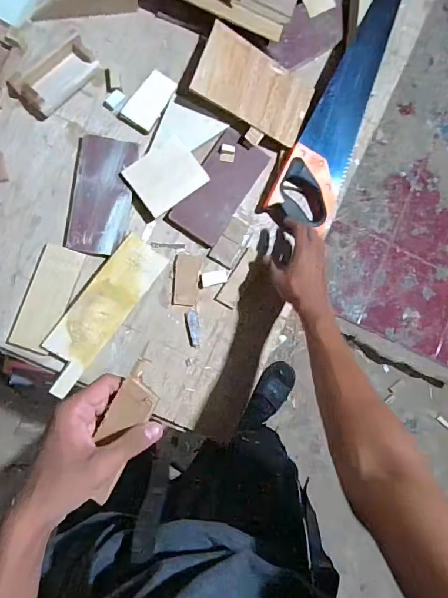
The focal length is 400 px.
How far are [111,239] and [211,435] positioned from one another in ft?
1.237

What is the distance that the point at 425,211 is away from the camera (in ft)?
4.632

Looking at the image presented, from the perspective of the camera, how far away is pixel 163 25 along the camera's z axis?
70.6 cm

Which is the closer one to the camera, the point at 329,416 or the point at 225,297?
the point at 329,416

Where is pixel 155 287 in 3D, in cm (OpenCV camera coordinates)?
(-11.8, -2.0, 69.4)

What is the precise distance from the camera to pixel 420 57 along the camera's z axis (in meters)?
1.457

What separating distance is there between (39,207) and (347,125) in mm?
551

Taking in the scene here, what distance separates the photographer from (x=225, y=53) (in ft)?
2.223

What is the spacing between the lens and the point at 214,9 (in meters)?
0.679

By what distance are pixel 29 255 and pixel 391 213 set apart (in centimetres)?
118.6

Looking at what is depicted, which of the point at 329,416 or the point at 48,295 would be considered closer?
the point at 329,416

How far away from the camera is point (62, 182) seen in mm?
681

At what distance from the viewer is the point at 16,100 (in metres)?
0.662

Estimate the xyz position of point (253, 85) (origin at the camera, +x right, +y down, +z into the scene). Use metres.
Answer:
(0.051, -0.367, 0.692)

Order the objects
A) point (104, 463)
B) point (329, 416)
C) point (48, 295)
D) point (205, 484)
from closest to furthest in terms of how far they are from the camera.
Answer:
point (104, 463) → point (329, 416) → point (205, 484) → point (48, 295)

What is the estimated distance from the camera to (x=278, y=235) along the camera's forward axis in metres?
0.731

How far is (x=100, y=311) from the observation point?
2.139 ft

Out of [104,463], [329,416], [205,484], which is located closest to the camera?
[104,463]

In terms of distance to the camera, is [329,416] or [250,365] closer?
[329,416]

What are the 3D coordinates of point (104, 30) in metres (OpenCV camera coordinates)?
(-0.203, -0.454, 0.684)

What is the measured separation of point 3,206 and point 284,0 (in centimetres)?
60.7

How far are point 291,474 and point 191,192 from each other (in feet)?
1.609

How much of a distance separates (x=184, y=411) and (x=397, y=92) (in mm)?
1390
